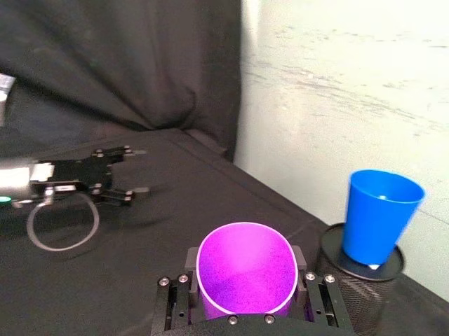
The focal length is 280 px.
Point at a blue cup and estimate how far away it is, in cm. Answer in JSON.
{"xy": [376, 238], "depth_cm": 25.1}
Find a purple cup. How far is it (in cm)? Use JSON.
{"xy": [247, 267], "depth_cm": 16.9}
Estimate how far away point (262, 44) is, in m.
0.878
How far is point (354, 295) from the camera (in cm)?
27.2
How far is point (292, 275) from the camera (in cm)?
14.4
